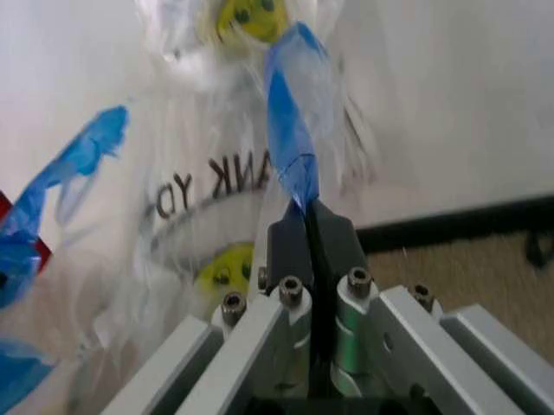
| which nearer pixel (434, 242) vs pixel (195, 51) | pixel (195, 51) |
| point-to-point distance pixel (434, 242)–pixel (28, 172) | 34.4 inches |
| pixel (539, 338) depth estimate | 14.3 inches |
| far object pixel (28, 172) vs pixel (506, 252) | pixel (28, 172) |
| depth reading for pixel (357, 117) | 15.6 inches |
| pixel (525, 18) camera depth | 12.4 inches |
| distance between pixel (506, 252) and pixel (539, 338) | 3.9 inches |
